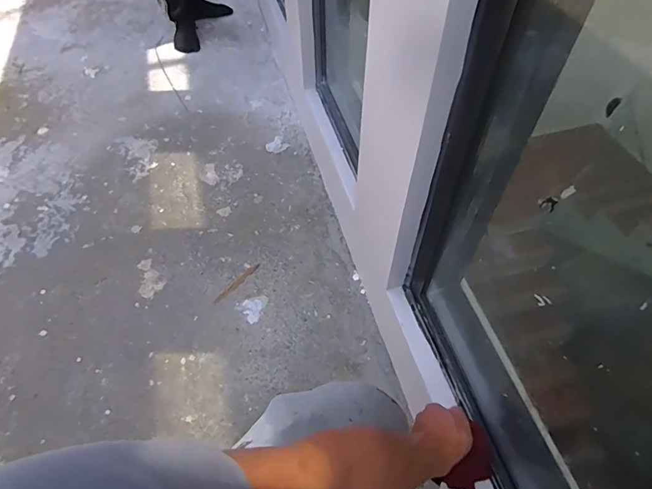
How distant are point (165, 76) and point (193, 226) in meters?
0.738

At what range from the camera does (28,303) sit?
39.08 inches

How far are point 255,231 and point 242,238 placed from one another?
0.136ft

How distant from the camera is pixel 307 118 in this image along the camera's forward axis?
4.369 ft

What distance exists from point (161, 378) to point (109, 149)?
2.608 feet

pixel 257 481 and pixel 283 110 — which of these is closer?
pixel 257 481

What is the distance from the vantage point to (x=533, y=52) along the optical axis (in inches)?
15.93

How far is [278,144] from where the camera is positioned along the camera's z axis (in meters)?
1.286

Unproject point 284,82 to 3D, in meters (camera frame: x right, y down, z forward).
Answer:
(-0.148, -0.572, 1.460)

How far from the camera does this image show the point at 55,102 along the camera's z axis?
1.446 meters

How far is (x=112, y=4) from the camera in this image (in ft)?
5.880

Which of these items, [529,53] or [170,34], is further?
[170,34]

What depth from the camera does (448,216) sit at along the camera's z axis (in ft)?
1.894

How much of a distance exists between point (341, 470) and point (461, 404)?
15.50 inches

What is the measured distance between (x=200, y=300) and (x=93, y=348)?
0.855 ft

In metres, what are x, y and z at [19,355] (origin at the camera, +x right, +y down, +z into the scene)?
(-0.708, 0.258, 0.917)

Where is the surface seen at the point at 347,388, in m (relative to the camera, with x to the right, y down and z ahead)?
(0.029, 0.195, 0.556)

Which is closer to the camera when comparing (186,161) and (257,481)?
(257,481)

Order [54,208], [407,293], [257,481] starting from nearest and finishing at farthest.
1. [257,481]
2. [407,293]
3. [54,208]

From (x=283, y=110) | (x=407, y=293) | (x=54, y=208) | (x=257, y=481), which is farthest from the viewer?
(x=283, y=110)

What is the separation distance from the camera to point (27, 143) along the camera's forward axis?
4.297 ft

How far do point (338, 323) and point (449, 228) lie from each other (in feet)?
1.418

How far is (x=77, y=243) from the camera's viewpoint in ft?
3.562
